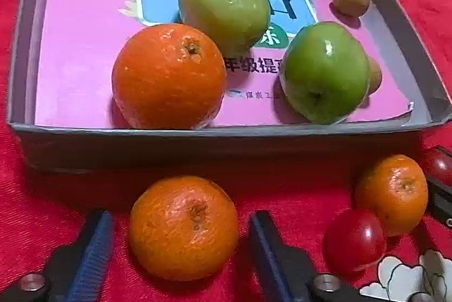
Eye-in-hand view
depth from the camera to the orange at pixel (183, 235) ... 10.1 cm
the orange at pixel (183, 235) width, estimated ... 3.7 cm
